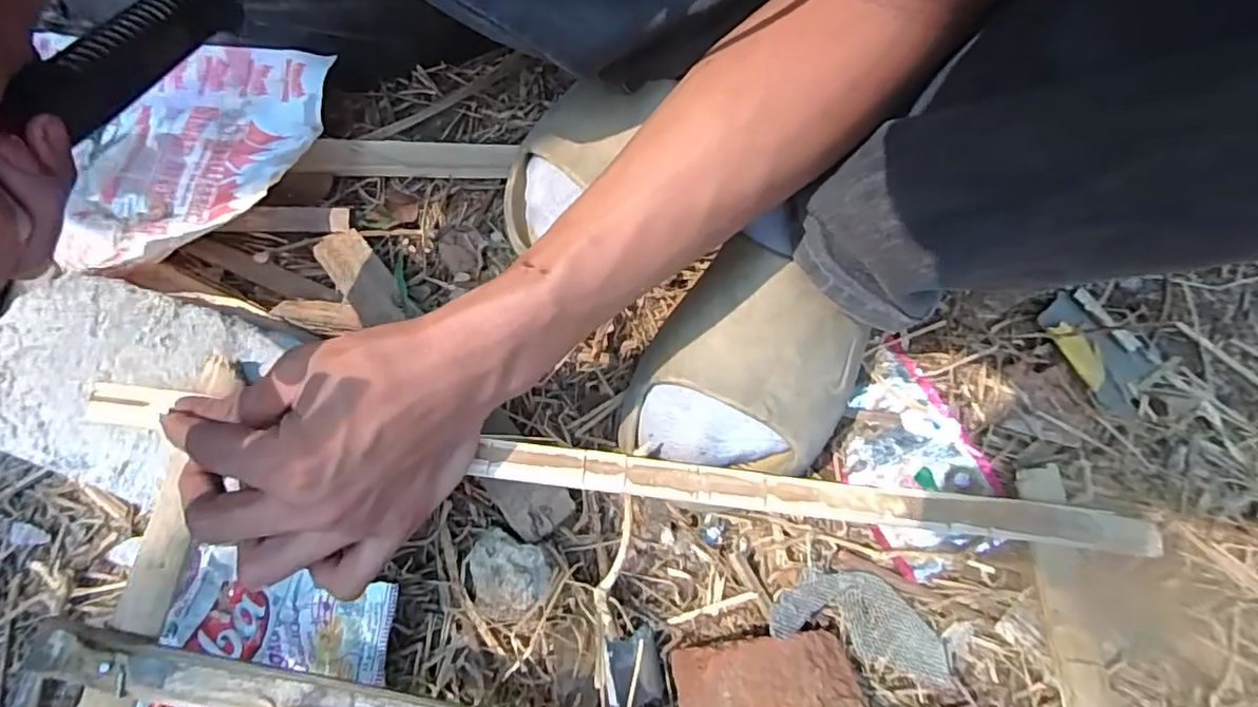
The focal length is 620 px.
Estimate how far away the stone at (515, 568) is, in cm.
31.7
